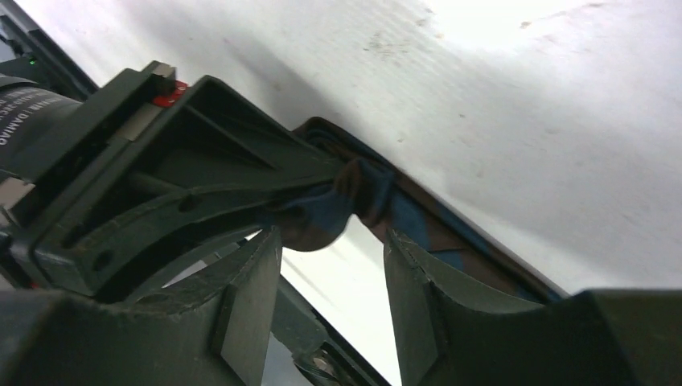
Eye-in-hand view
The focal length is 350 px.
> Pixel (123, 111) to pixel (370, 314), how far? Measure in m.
0.217 m
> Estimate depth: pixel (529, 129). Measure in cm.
12.6 cm
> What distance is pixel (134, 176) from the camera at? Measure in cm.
12.4 cm
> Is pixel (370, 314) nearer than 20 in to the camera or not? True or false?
true
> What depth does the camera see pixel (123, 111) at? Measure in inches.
5.4 in
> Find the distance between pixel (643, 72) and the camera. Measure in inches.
3.9 in
